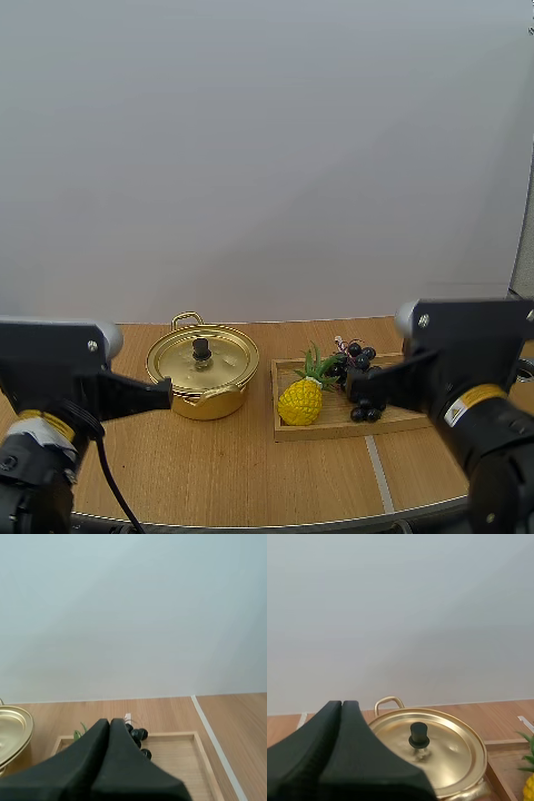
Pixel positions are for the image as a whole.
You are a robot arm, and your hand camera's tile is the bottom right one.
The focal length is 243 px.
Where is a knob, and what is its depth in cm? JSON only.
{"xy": [418, 733], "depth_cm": 31.2}
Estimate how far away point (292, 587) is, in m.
0.444
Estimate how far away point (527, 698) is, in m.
0.540
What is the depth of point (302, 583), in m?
0.442
